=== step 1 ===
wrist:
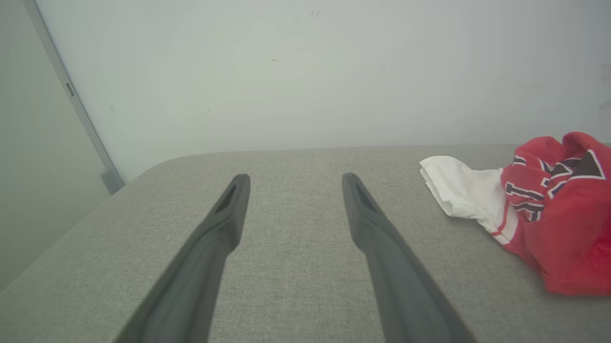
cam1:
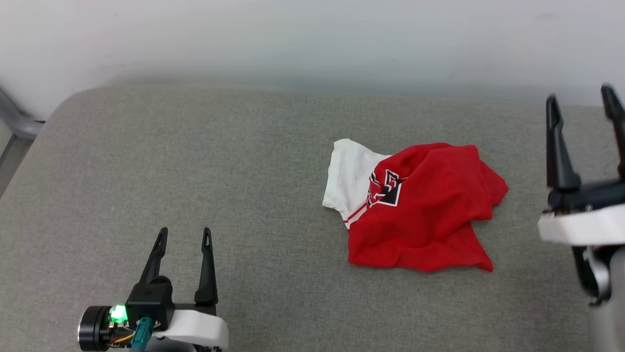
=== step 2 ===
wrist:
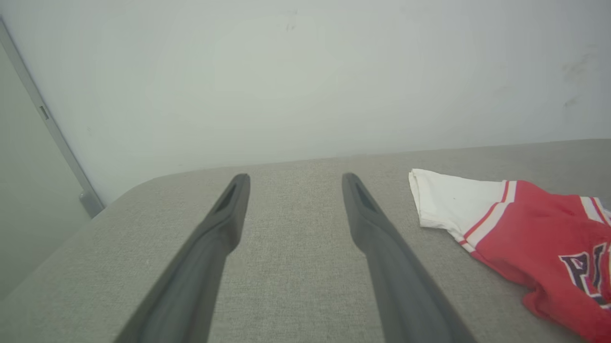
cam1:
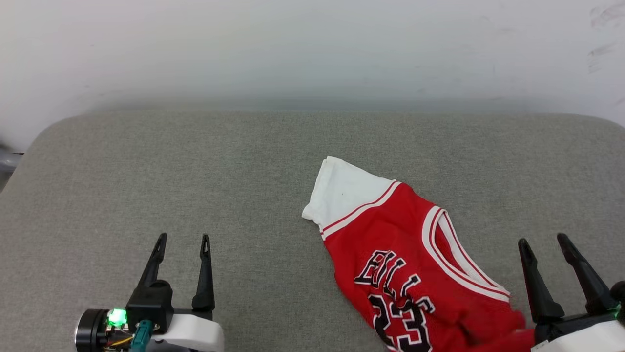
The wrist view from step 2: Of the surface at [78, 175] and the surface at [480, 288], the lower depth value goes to the surface at [480, 288].
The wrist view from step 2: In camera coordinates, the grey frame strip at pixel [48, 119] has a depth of 0.636 metres.
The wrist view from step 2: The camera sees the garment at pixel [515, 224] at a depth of 0.232 metres.
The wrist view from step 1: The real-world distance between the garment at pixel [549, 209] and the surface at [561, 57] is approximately 0.603 metres.
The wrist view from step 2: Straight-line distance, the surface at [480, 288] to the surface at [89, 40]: 0.895 metres.
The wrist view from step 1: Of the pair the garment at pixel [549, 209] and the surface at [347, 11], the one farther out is the surface at [347, 11].
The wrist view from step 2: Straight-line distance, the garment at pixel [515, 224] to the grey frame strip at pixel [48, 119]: 1.065 metres.
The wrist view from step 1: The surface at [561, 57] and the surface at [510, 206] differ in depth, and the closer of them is the surface at [510, 206].
